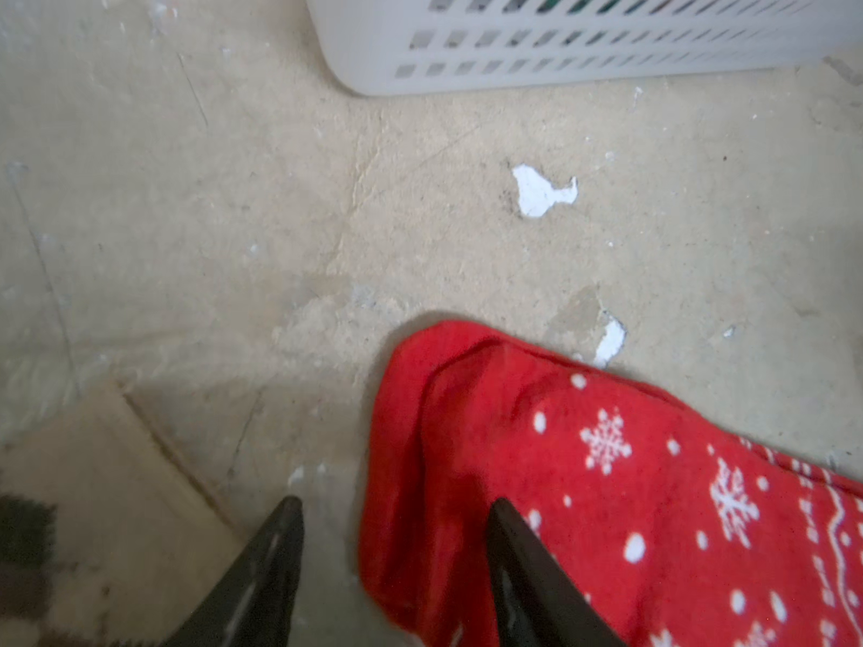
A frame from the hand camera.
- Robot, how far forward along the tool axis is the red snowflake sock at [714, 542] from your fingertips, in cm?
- 0.5cm forward.
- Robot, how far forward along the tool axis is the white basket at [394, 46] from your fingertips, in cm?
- 6.1cm forward.
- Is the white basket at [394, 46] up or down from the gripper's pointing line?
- The gripper should go up.
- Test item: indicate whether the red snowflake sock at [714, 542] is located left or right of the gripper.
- For the red snowflake sock at [714, 542], it's right.
